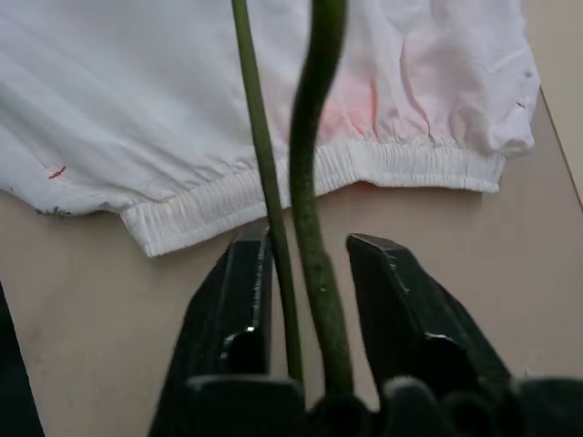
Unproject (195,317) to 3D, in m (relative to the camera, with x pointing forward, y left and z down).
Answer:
(0.063, 0.016, 0.017)

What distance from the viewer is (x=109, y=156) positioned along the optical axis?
0.160m

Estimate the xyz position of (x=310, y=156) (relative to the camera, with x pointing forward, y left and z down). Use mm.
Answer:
(82, -5, -14)

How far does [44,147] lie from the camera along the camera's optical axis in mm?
158

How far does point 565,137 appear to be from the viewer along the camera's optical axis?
304 millimetres

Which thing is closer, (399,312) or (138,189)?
(399,312)

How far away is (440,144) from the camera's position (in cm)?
23.3

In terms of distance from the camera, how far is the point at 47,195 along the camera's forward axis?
0.150 m

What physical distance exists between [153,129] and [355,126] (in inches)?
4.48

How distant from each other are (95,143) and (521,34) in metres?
0.274

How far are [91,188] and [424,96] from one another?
8.07 inches

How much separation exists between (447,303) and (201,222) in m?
0.122

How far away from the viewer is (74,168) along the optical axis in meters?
0.157

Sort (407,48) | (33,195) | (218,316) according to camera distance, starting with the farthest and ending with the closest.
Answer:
(407,48), (33,195), (218,316)

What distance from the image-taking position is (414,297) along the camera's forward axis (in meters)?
0.065

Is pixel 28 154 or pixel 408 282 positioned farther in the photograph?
pixel 28 154

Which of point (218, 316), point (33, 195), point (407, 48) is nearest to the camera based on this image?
point (218, 316)

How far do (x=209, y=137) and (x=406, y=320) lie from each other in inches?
5.61

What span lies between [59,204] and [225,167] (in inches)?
2.88

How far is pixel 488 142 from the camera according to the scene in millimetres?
235

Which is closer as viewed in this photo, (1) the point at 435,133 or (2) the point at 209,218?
(2) the point at 209,218

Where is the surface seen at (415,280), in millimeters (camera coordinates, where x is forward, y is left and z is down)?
(69, -25, 12)

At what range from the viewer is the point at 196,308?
65 millimetres
